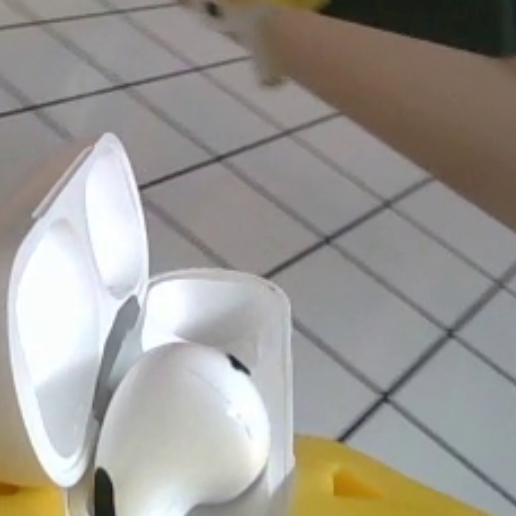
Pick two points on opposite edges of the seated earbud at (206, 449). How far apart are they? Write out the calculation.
Actual size ≈ 1.4 cm
Edges: (103, 428), (266, 461)
Size in pixels = √((266 − 103)² + (461 − 428)²) = 166 px
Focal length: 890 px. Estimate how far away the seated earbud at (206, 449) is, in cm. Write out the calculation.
Depth = focal length × actual size ÷ size in pixels = 890 × 1.4 ÷ 166 = 7.5 cm
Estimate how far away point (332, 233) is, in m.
0.62
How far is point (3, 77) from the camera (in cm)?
64.3
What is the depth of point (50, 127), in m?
0.61
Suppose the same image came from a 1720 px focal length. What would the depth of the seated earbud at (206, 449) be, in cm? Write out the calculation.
Depth = focal length × actual size ÷ size in pixels = 1720 × 1.4 ÷ 166 = 14.5 cm
